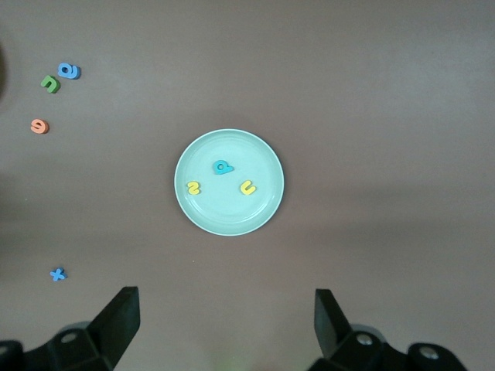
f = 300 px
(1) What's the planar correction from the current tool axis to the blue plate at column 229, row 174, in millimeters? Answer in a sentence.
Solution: Move the gripper 23 mm to the left and 36 mm up.
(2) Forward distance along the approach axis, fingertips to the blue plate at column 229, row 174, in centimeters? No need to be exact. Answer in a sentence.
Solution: The along-axis distance from the fingertips to the blue plate at column 229, row 174 works out to 41 cm.
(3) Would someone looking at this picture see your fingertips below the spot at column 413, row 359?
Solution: No.
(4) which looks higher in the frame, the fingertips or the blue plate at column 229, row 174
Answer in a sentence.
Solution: In the frame, the blue plate at column 229, row 174 appears higher than the fingertips.
